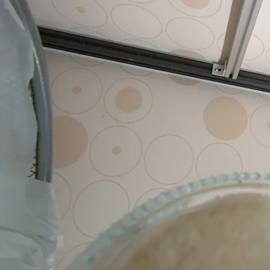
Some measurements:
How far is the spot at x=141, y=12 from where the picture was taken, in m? Around 0.686m.
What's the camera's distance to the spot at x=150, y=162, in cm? 74.6cm from the camera.
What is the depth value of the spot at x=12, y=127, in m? About 0.184m.
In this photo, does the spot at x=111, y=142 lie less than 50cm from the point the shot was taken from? no
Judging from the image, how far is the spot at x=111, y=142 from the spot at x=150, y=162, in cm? approx 9.1cm
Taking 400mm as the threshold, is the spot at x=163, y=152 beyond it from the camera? yes
